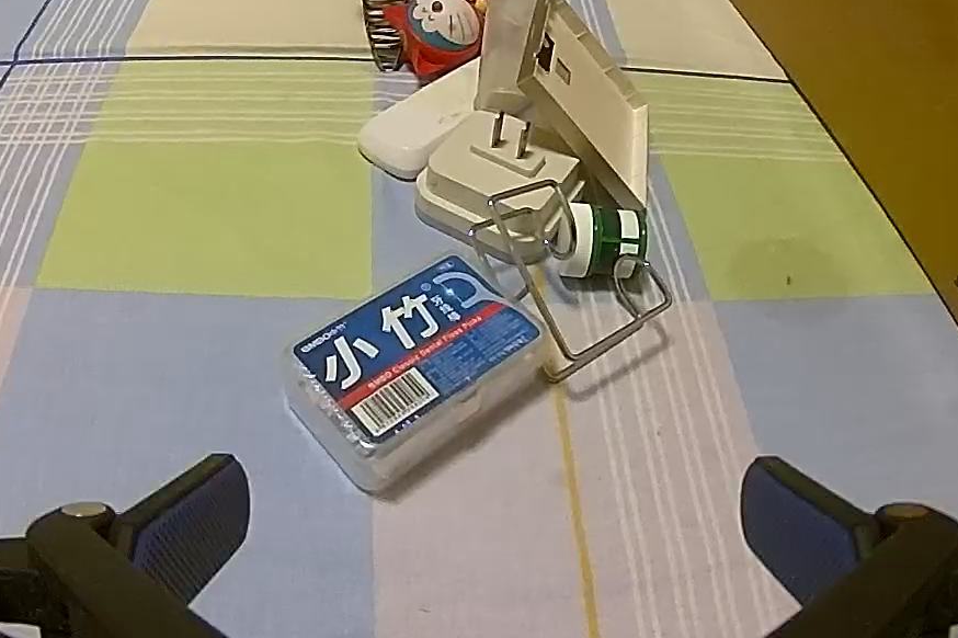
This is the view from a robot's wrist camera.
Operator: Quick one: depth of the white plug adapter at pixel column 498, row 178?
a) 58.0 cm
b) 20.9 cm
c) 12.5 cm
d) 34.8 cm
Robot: d) 34.8 cm
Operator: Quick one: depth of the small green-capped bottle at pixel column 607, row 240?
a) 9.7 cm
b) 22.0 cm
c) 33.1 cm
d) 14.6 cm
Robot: c) 33.1 cm
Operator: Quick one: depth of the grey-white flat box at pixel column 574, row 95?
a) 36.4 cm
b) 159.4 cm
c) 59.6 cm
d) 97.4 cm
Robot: a) 36.4 cm
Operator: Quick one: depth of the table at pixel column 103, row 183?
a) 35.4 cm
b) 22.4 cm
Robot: a) 35.4 cm
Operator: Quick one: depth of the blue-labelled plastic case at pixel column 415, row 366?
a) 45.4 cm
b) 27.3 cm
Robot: b) 27.3 cm
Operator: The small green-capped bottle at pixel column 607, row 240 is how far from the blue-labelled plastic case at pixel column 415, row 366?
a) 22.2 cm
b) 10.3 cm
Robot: b) 10.3 cm
